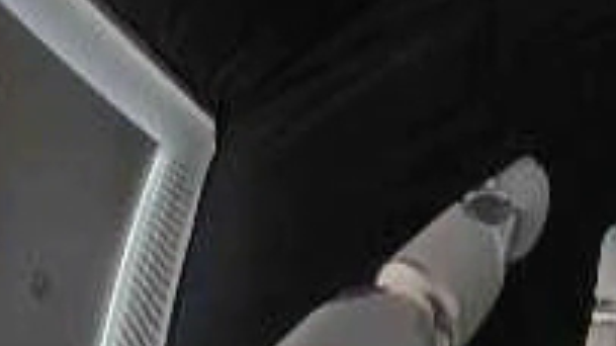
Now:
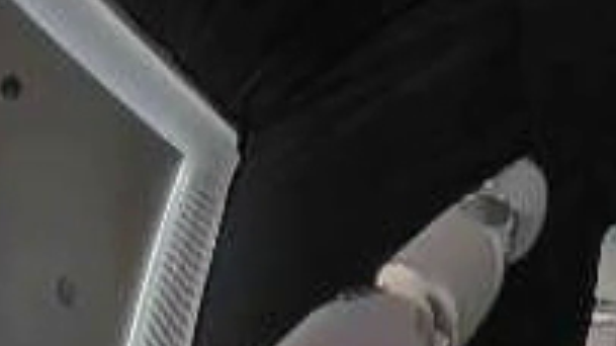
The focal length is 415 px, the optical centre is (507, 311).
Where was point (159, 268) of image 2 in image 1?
[134, 258]
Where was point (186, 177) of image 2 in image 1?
[162, 166]
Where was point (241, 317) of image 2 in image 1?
[215, 307]
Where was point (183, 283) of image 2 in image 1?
[159, 274]
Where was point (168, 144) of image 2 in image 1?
[143, 132]
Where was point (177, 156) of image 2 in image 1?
[152, 145]
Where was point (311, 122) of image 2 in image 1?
[287, 109]
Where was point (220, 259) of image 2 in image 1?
[196, 249]
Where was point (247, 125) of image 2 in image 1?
[223, 112]
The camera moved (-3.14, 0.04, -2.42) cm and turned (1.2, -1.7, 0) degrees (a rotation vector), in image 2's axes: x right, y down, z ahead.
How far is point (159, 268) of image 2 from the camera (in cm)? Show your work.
In image 1: (134, 258)
Lens distortion: too large to triangulate
Depth ≈ 113.5 cm
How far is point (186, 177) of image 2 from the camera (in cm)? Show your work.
In image 1: (162, 166)
Lens distortion: too large to triangulate
Depth ≈ 125.2 cm
